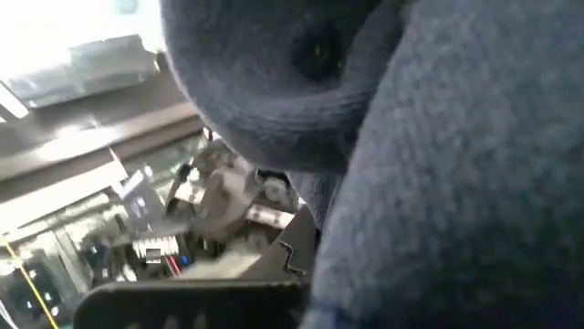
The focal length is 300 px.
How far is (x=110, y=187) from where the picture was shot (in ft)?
11.662

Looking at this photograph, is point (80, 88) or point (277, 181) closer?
point (277, 181)

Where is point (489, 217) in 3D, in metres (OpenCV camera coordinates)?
(0.026, 0.007, 0.039)

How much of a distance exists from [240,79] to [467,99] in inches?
1.91

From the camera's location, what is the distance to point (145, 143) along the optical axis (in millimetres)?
3649

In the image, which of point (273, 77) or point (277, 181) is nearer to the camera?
point (273, 77)

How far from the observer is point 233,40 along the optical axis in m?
0.070

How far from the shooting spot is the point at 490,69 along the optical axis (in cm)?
4.3

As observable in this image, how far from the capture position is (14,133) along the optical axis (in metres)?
3.074

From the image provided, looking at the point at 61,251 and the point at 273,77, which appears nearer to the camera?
the point at 273,77

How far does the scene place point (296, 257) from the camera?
6.6 centimetres

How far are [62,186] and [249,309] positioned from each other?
4279 mm

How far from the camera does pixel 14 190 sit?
317.6cm

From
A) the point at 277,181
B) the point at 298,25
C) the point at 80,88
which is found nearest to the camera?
the point at 298,25

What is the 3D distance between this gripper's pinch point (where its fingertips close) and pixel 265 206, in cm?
19.7

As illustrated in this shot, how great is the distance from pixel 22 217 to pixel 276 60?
4337 mm

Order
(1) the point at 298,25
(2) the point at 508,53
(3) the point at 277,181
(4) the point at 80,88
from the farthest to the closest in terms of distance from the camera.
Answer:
(4) the point at 80,88, (3) the point at 277,181, (1) the point at 298,25, (2) the point at 508,53

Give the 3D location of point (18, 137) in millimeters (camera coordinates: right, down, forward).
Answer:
(-2947, -292, 3089)

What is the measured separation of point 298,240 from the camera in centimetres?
7.5

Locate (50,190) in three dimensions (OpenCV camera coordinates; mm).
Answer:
(-2790, 287, 3302)

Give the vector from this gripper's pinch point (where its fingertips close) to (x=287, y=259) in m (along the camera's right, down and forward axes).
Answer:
(-0.013, 0.002, -0.044)

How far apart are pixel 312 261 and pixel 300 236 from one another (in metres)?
0.013

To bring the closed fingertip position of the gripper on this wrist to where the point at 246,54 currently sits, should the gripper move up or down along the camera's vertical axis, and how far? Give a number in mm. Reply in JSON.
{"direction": "up", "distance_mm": 45}

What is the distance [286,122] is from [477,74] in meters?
0.036

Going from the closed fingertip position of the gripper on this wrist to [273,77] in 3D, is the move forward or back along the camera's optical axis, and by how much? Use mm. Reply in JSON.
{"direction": "back", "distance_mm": 40}

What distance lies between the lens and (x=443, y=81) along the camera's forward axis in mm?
45

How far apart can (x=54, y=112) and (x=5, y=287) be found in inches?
74.74
